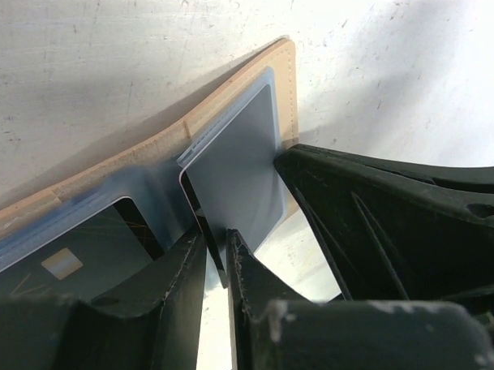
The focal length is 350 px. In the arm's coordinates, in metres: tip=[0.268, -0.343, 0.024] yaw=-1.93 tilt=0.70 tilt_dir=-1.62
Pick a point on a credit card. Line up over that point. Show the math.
Credit card: pixel (238, 174)
Going straight down, the gripper lands at: (209, 229)
Error right in the picture ≈ 0.020 m
Error up in the picture ≈ 0.018 m
Picture right, in the arm's axes = (cos(yaw), sin(yaw)) = (cos(-1.93), sin(-1.93)) = (-0.352, -0.936)
Picture up, in the arm's axes = (-sin(yaw), cos(yaw)) = (0.936, -0.352)
Move = error right · picture right + error up · picture up = 0.020 · (-0.352, -0.936) + 0.018 · (0.936, -0.352) = (0.010, -0.025) m
Target = tip + move = (0.268, -0.343) + (0.010, -0.025) = (0.278, -0.368) m
Length of the move = √(0.010² + (-0.025)²) = 0.027 m
Lined up already (within 0.02 m)? 0.027 ≥ 0.02, so no
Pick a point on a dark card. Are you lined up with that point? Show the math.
Dark card: pixel (59, 264)
Going straight down, the gripper lands at: (209, 229)
Error right in the picture ≈ -0.058 m
Error up in the picture ≈ 0.015 m (as if seen from straight overhead; perspective puts the point's pixel below the landing spot)
Picture right, in the arm's axes = (cos(yaw), sin(yaw)) = (cos(-1.93), sin(-1.93)) = (-0.352, -0.936)
Picture up, in the arm's axes = (-sin(yaw), cos(yaw)) = (0.936, -0.352)
Move = error right · picture right + error up · picture up = -0.058 · (-0.352, -0.936) + 0.015 · (0.936, -0.352) = (0.034, 0.049) m
Target = tip + move = (0.268, -0.343) + (0.034, 0.049) = (0.302, -0.294) m
Length of the move = √(0.034² + 0.049²) = 0.060 m
Lined up (within 0.02 m)? 0.060 ≥ 0.02, so no
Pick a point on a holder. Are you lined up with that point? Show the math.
Holder: pixel (286, 101)
Going straight down, the gripper lands at: (209, 229)
Error right in the picture ≈ 0.048 m
Error up in the picture ≈ 0.043 m
Picture right, in the arm's axes = (cos(yaw), sin(yaw)) = (cos(-1.93), sin(-1.93)) = (-0.352, -0.936)
Picture up, in the arm's axes = (-sin(yaw), cos(yaw)) = (0.936, -0.352)
Move = error right · picture right + error up · picture up = 0.048 · (-0.352, -0.936) + 0.043 · (0.936, -0.352) = (0.023, -0.060) m
Target = tip + move = (0.268, -0.343) + (0.023, -0.060) = (0.291, -0.403) m
Length of the move = √(0.023² + (-0.060)²) = 0.064 m
Lined up (within 0.02 m)? 0.064 ≥ 0.02, so no
